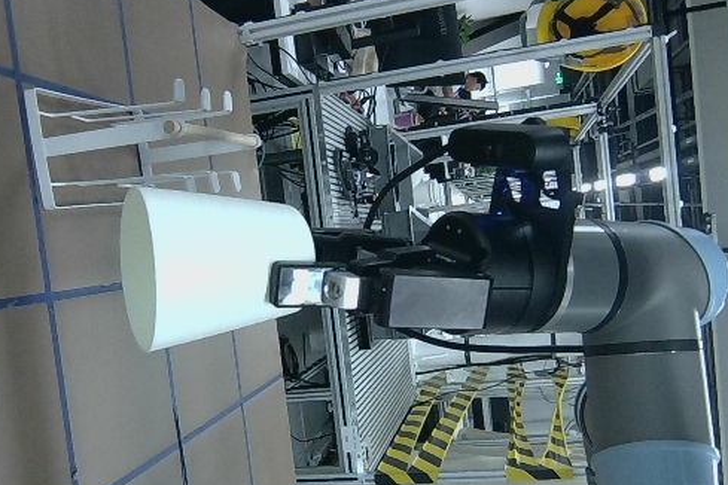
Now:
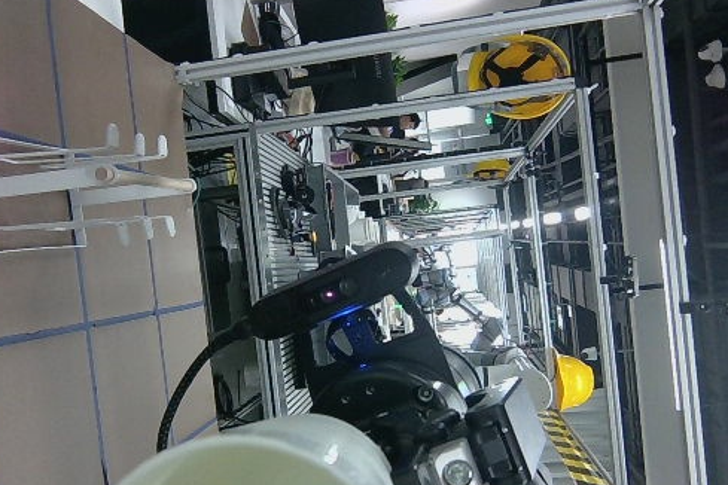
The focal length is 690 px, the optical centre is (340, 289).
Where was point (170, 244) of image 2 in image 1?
hidden
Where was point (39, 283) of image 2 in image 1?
[112, 238]
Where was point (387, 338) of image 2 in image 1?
moved
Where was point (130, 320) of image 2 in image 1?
hidden
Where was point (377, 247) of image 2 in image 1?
moved
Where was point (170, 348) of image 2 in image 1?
hidden
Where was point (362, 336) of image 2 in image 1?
moved
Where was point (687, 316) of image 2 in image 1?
out of view
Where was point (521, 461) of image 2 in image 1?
moved
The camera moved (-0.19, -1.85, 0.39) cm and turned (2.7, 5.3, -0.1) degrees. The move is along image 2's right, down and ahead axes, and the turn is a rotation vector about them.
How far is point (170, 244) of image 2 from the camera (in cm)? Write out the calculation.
In image 1: hidden, so can't triangulate
Depth by eye: about 128.5 cm
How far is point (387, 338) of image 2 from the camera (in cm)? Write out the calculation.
In image 1: it moved, so can't triangulate
Depth by eye: about 35.5 cm
